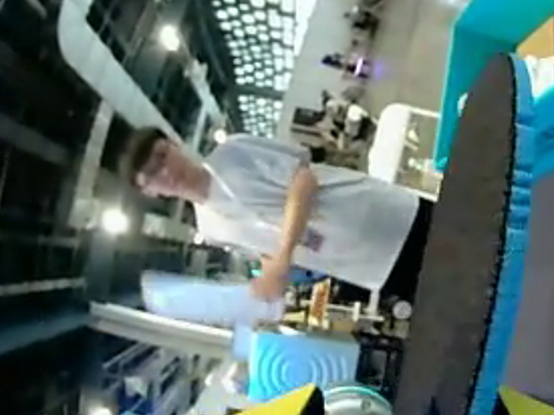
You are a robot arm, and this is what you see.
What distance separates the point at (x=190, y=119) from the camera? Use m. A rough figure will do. 8.11 meters.
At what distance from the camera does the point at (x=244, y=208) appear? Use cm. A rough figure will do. Approximately 145 centimeters.
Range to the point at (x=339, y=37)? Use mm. Approximately 6833 millimeters.
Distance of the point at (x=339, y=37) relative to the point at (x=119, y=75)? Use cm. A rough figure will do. Around 371 centimeters, point to point.
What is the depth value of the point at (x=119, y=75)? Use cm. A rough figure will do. It's about 632 centimeters away.
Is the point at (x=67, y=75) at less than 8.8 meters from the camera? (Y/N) Y
